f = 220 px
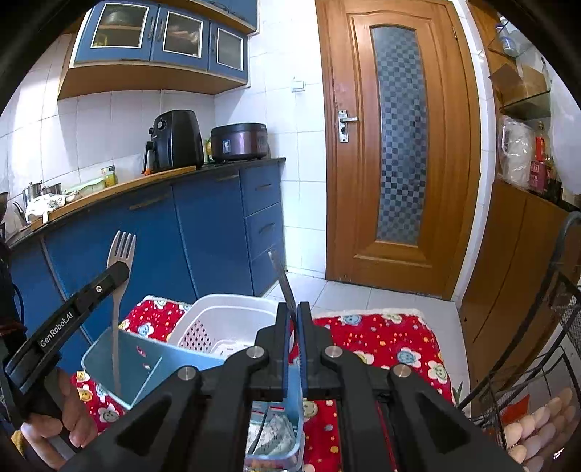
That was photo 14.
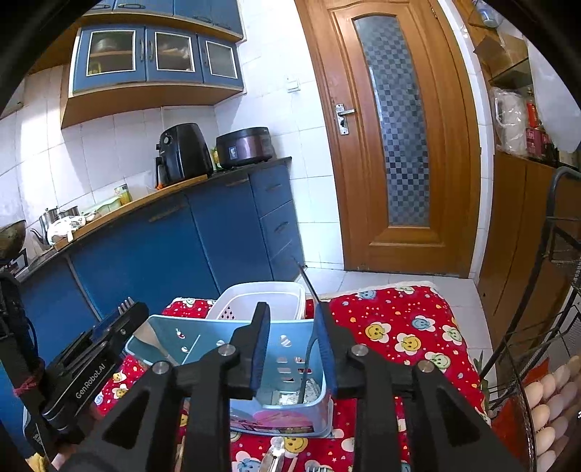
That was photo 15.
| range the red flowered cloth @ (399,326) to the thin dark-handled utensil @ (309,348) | 7.5 inches |
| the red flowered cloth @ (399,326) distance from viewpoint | 11.6 inches |
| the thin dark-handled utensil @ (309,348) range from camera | 6.9 inches |
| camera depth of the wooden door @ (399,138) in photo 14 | 36.8 inches |
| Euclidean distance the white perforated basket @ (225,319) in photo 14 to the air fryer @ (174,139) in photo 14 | 32.6 inches |
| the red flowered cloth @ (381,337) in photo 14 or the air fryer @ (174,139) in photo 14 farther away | the air fryer |
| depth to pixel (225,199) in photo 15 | 34.7 inches |
